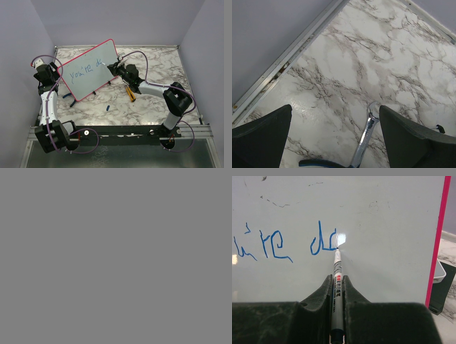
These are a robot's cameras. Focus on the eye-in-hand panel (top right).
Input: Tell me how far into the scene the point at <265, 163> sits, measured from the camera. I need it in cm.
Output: Approx. 9.6 cm.
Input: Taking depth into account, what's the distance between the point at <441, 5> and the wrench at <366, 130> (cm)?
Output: Approx. 42.1 cm.
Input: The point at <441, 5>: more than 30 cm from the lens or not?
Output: Yep.
